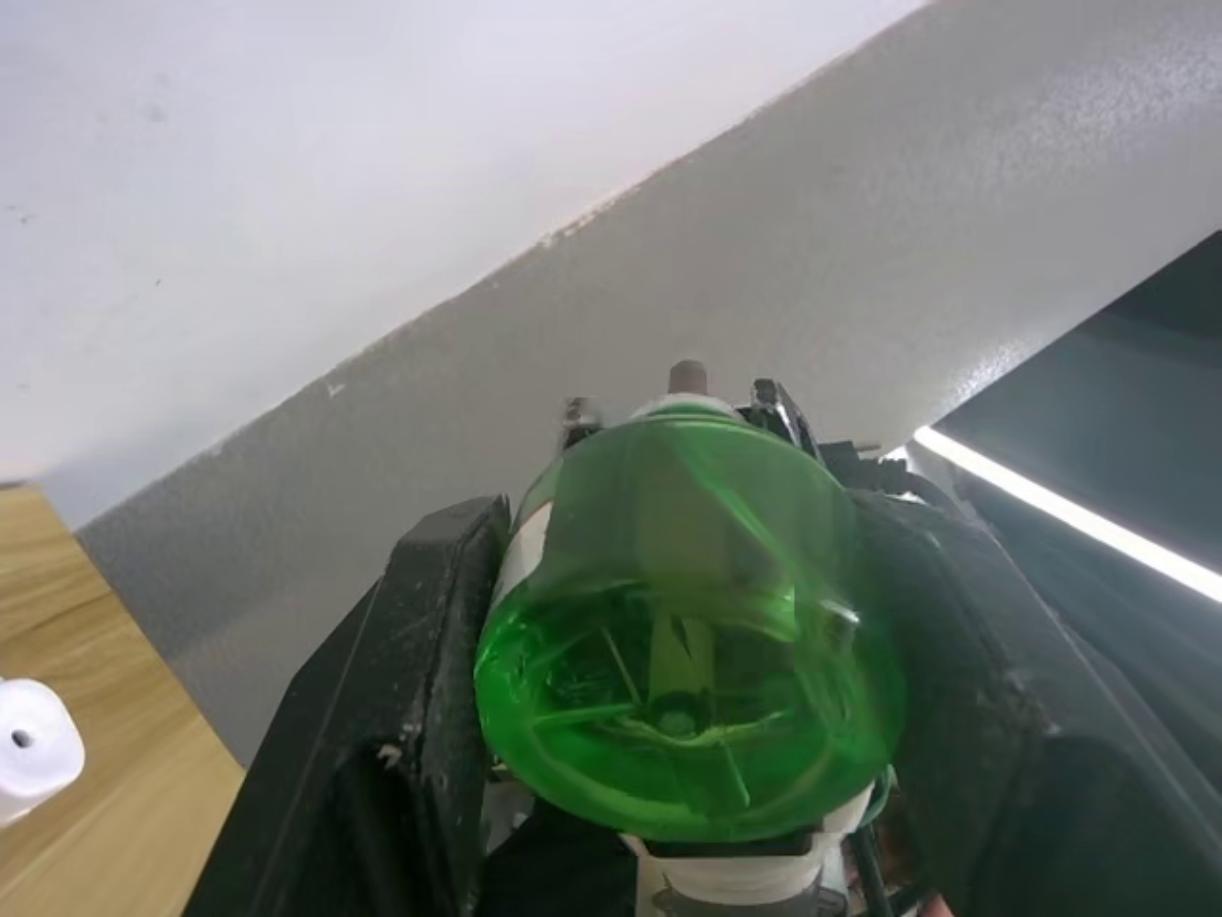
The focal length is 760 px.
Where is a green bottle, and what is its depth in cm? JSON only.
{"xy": [690, 679], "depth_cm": 6.9}
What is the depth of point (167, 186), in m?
0.29
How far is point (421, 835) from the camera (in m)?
0.06
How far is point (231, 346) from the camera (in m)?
0.49
